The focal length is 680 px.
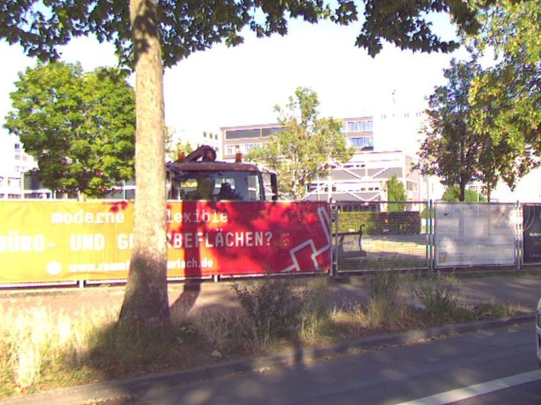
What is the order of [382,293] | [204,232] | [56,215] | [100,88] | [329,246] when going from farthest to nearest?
[100,88] > [329,246] > [204,232] > [56,215] > [382,293]

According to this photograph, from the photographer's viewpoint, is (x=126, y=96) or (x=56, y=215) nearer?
(x=56, y=215)

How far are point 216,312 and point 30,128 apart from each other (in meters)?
25.8

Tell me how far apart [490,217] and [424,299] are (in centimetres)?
669

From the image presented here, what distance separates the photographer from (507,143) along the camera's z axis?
23362 millimetres

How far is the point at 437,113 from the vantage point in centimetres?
3321

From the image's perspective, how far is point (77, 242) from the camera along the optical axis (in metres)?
12.4

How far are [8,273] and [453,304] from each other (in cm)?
756

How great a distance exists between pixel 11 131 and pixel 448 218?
2338cm

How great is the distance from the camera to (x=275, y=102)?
3696cm

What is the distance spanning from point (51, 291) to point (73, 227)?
1.18 meters

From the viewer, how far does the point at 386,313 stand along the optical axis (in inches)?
355

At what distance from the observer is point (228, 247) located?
534 inches

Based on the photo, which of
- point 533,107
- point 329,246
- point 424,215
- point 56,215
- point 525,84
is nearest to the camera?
point 56,215

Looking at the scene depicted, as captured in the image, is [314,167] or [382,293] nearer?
[382,293]

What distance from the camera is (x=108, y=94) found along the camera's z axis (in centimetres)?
3261

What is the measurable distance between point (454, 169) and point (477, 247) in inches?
648

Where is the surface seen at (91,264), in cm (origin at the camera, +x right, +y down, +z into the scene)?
(-326, 109, 1244)

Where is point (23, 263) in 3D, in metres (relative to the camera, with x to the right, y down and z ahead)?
(-4.35, 1.04, 12.03)

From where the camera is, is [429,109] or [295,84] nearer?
[429,109]

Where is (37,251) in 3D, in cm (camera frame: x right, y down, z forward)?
(-413, 85, 1210)

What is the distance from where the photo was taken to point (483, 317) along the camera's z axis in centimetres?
951

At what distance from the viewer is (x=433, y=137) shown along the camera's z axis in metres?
31.9
